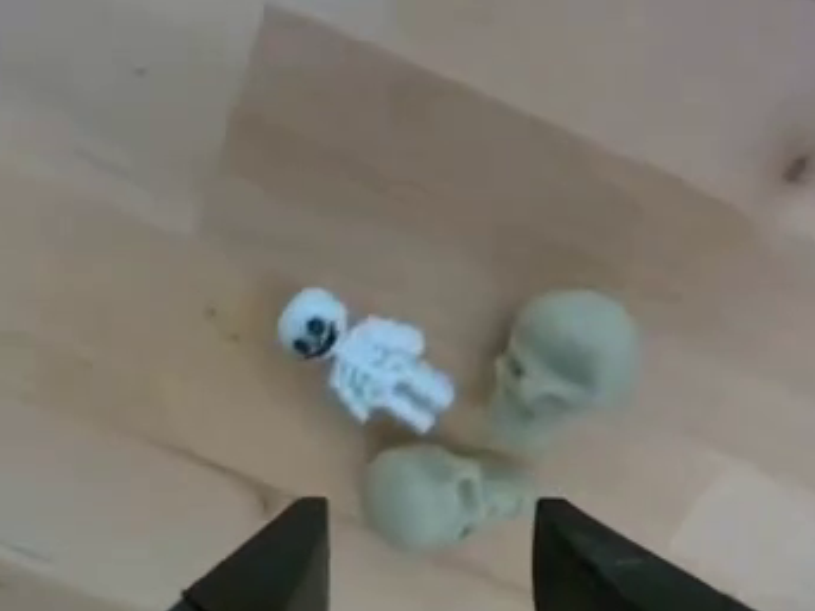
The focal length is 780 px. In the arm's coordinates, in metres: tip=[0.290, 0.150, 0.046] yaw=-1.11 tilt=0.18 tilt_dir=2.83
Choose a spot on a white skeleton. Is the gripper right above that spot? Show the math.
White skeleton: pixel (367, 364)
Spot straight below the gripper: (460, 388)
Error right in the picture ≈ -0.017 m
Error up in the picture ≈ 0.008 m
Picture right, in the arm's axes = (cos(yaw), sin(yaw)) = (cos(-1.11), sin(-1.11)) = (0.445, -0.896)
Picture up, in the arm's axes = (-sin(yaw), cos(yaw)) = (0.896, 0.445)
Move = error right × picture right + error up × picture up = -0.017 × (0.445, -0.896) + 0.008 × (0.896, 0.445) = (0.000, 0.019) m
Target = tip + move = (0.290, 0.150) + (0.000, 0.019) = (0.290, 0.169) m
Distance to move = √(0.000² + 0.019²) = 0.019 m
Lined up (within 0.02 m)? 0.019 < 0.02, so yes
